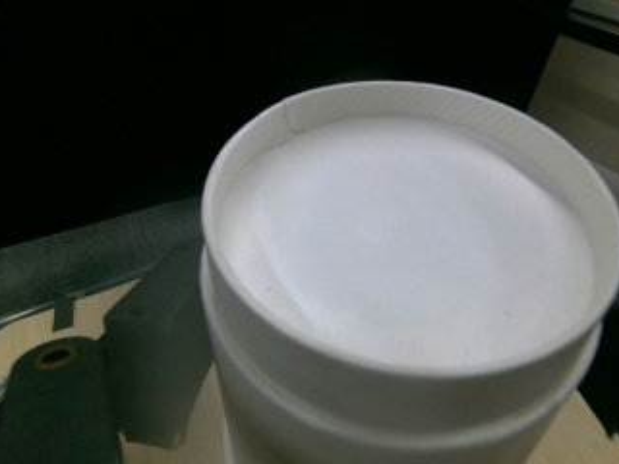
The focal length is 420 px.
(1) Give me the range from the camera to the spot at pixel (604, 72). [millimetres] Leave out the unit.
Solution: 1234
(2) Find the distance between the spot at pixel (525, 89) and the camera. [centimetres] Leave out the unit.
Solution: 143.4
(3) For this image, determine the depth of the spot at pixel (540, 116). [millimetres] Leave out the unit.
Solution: 1466
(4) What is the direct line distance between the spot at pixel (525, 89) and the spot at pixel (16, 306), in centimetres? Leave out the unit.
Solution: 183.1
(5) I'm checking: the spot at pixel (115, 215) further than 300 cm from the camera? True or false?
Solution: false
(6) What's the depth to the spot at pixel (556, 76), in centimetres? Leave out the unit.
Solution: 137.0
